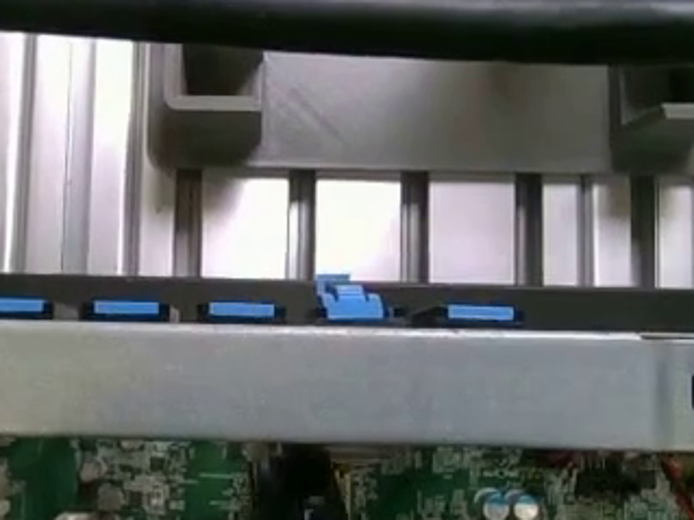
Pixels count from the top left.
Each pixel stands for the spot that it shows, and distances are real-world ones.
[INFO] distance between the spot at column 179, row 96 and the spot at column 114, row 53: 2.2 in.
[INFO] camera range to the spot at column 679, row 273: 12.4 in.
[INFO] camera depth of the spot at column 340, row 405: 4.9 in.
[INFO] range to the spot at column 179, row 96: 10.2 in.
